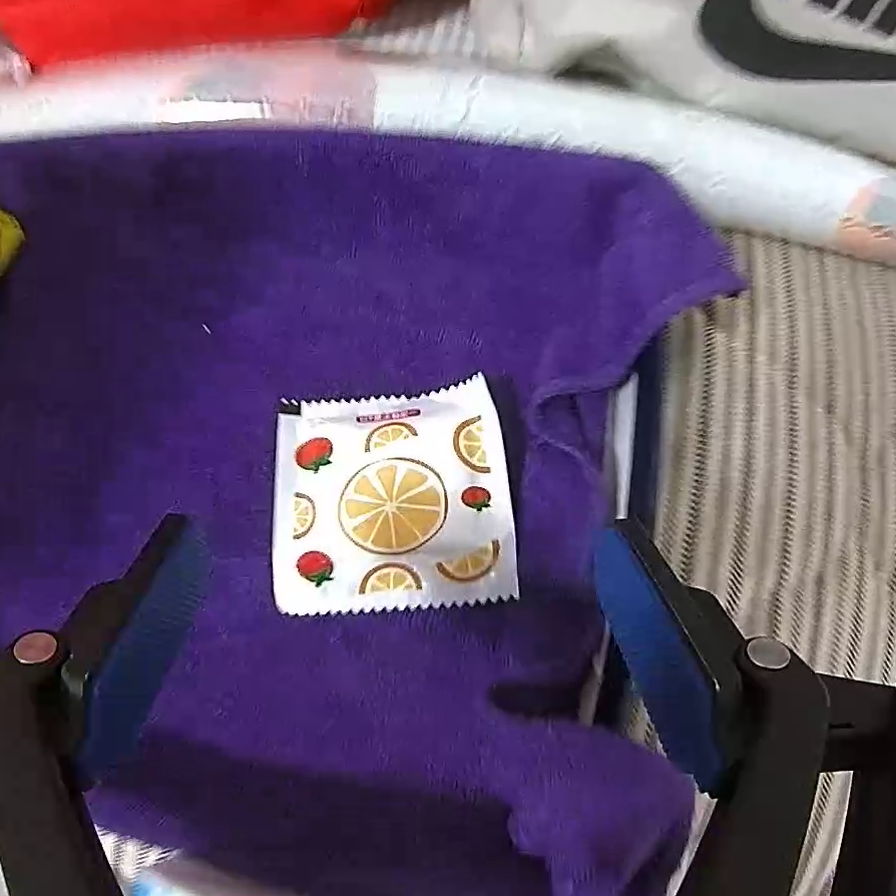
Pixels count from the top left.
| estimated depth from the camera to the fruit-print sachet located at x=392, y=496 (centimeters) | 16.1 |
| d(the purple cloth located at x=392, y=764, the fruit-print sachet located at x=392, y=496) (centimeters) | 7.3 |
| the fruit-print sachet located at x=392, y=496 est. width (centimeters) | 6.5 |
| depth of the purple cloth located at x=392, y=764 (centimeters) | 13.4 |
